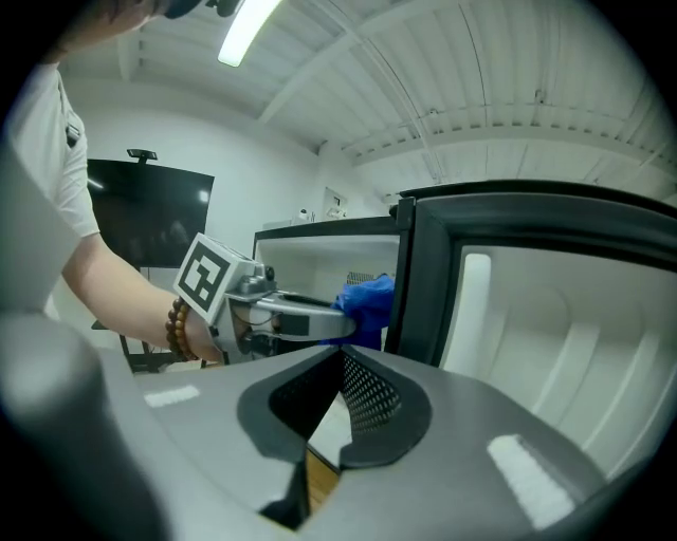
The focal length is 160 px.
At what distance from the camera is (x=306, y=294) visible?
0.514 m

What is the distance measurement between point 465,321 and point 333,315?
0.107m

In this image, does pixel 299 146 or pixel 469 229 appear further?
pixel 299 146

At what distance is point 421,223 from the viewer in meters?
0.086

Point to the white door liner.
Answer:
[550, 327]

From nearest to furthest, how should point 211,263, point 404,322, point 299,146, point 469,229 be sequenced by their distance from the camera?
point 469,229 → point 404,322 → point 211,263 → point 299,146

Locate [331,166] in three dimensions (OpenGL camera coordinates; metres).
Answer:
(-0.148, 1.470, -2.113)

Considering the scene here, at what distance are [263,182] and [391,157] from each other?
1.783 metres

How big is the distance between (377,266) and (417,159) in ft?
8.742

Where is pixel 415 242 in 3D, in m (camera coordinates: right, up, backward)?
(0.043, 0.014, -0.088)

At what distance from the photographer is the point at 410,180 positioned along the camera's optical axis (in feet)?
9.148

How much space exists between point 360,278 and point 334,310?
276mm

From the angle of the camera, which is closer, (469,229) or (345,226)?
(469,229)

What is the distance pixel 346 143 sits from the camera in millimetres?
2057

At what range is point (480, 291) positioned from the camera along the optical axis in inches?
2.37

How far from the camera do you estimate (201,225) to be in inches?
37.59

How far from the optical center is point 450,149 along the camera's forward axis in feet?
5.547

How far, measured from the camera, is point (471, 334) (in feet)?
0.201
